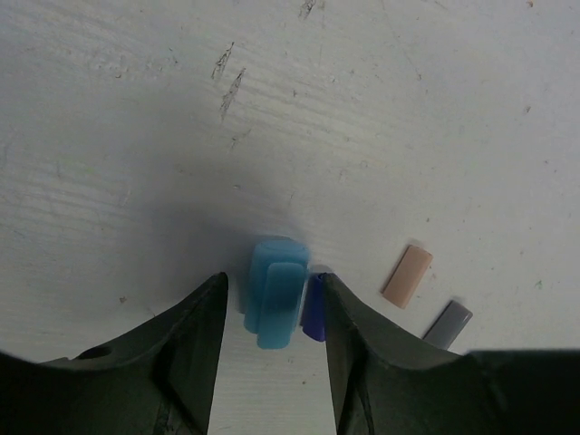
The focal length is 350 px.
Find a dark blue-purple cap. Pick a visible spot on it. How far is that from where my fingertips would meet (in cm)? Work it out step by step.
Where the fingertips would meet: at (276, 278), depth ≈ 14.8 cm
Dark blue-purple cap: at (313, 313), depth ≈ 16.5 cm
Ahead = object depth - fingertip depth = 16.5 - 14.8 = 1.7 cm
Right of the fingertips ≈ 1.6 cm
Down from the fingertips ≈ 1.9 cm
Total distance = √(ahead² + right² + down²) = √(1.7² + 1.6² + 1.9²) = 3.0 cm
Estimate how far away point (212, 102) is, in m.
0.126
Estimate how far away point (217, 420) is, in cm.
17.7
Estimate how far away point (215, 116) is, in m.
0.128
